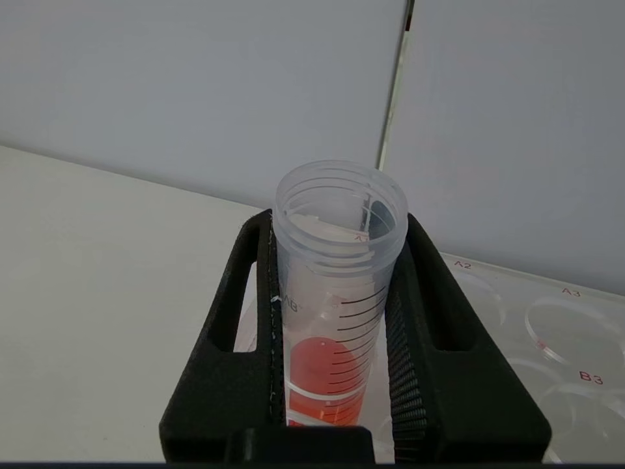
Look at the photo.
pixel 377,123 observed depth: 24.7 centimeters
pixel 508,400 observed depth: 7.0 centimeters
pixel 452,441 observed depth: 6.4 centimeters
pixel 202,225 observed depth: 28.2 centimeters
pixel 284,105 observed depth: 25.7 centimeters
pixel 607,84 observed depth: 20.4 centimeters
